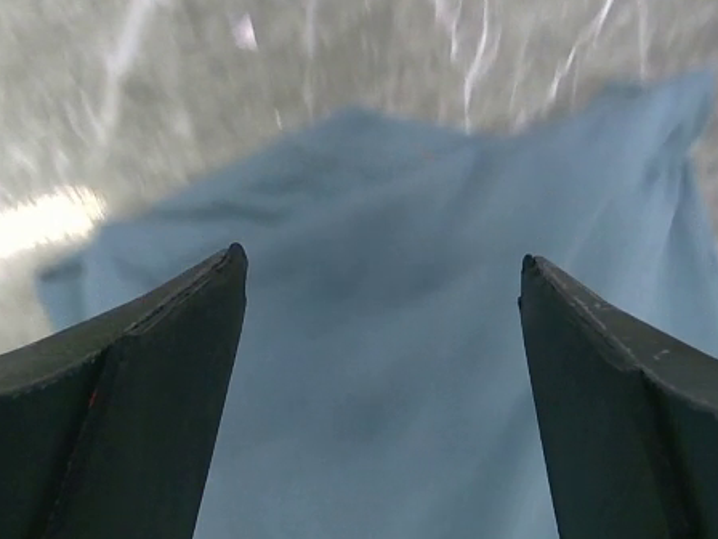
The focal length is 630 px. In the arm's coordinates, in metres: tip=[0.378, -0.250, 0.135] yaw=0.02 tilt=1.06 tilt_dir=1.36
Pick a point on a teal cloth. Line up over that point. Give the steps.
Teal cloth: at (379, 445)
Going straight down, the gripper lands at: (280, 268)
Offset right in the picture ≈ 0.046 m
Offset up in the picture ≈ -0.075 m
Picture right, in the arm's axes = (cos(yaw), sin(yaw)) = (cos(0.02), sin(0.02)) = (1.000, 0.020)
Picture up, in the arm's axes = (-sin(yaw), cos(yaw)) = (-0.020, 1.000)
Move = offset right · picture right + offset up · picture up = 0.046 · (1.000, 0.020) + (-0.075) · (-0.020, 1.000) = (0.048, -0.074) m
Goal = tip + move = (0.378, -0.250) + (0.048, -0.074) = (0.426, -0.324) m
Distance to move = √(0.048² + (-0.074)²) = 0.088 m
Already lined up (within 0.02 m)? 0.088 ≥ 0.02, so no
